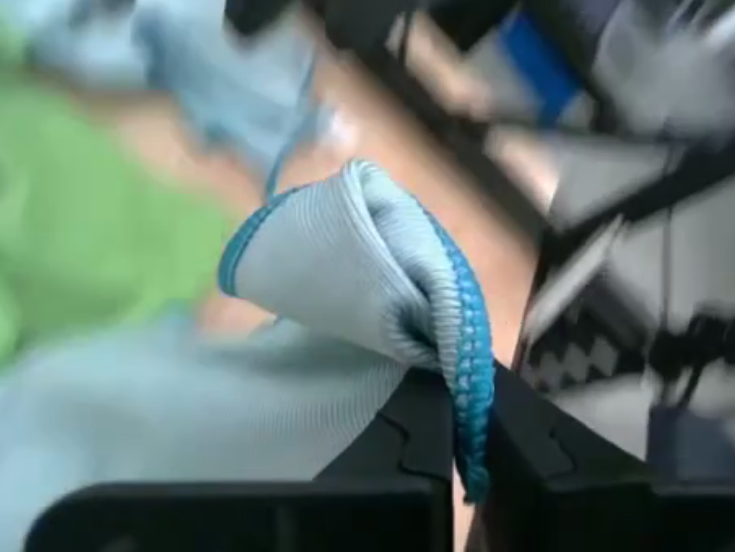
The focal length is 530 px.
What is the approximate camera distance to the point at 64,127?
1.117 feet

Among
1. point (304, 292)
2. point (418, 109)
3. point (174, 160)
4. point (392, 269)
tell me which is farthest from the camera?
point (418, 109)

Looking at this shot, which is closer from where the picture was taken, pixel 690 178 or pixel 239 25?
pixel 239 25

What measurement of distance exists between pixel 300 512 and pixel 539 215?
657mm

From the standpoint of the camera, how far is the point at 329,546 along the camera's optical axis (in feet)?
0.119

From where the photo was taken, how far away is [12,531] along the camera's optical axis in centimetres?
23.7

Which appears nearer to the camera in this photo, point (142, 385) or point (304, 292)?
point (304, 292)

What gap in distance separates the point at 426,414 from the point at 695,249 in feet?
13.298

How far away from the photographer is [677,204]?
517 millimetres

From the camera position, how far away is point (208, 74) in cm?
40.9

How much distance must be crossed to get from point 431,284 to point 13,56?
338 millimetres

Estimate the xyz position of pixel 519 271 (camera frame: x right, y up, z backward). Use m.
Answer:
(0.179, 0.006, -0.608)

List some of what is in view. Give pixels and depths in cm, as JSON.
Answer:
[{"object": "cloth", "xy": [347, 254], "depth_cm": 10.6}]

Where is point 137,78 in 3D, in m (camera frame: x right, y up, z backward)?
(-0.154, 0.132, -0.367)

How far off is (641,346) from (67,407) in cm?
66.0

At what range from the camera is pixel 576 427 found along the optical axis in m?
0.068

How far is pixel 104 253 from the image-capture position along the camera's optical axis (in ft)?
1.038

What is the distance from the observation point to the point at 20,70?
1.100ft
